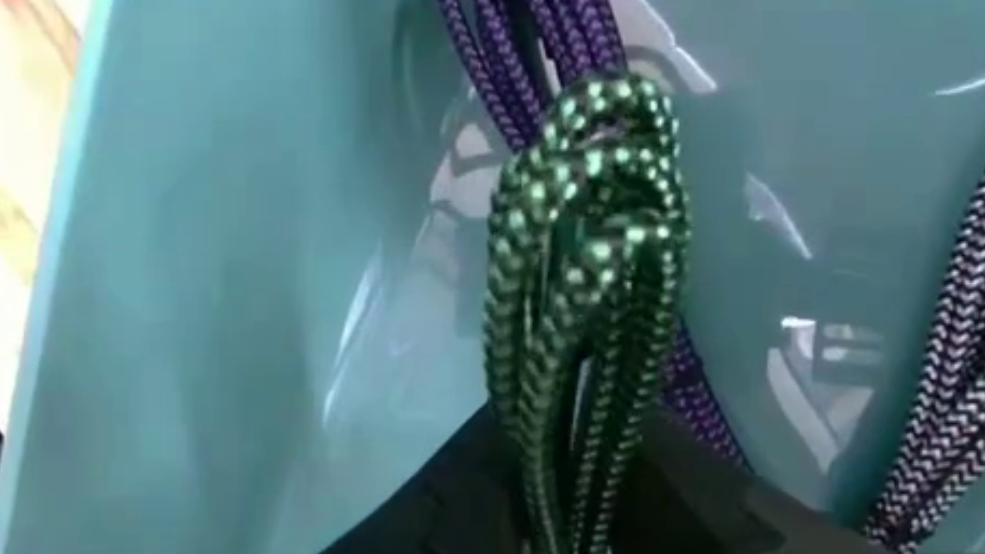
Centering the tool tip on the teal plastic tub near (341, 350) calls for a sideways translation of 0.05 m left.
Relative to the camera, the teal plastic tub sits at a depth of 0.16 m.
